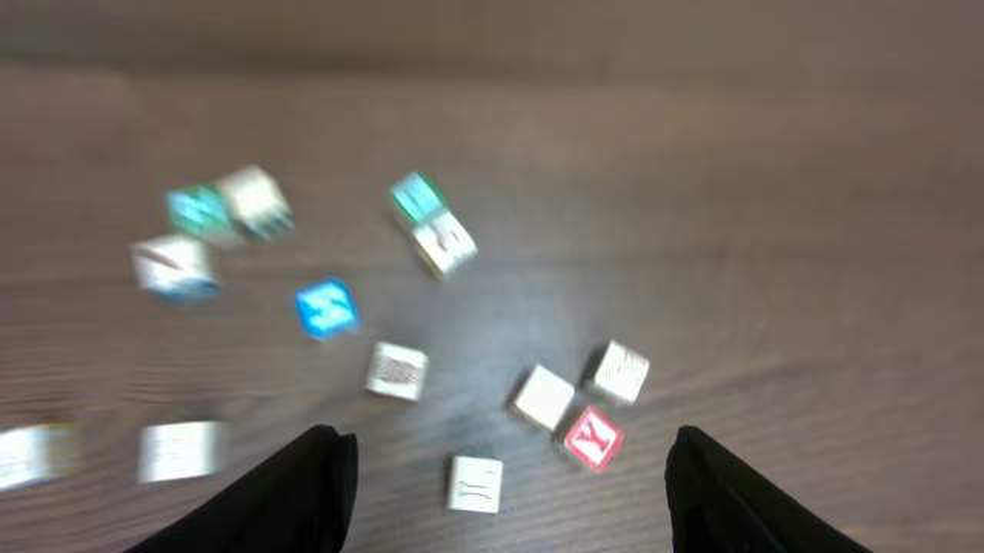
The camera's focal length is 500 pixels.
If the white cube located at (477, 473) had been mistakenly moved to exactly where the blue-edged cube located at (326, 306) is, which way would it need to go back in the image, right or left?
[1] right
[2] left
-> [1]
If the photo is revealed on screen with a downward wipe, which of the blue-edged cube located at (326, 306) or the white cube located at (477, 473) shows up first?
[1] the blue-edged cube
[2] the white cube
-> [1]
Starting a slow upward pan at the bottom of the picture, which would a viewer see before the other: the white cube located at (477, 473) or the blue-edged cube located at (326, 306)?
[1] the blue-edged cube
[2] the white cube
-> [2]
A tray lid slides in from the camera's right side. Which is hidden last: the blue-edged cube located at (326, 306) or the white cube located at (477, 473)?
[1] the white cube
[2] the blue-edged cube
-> [2]
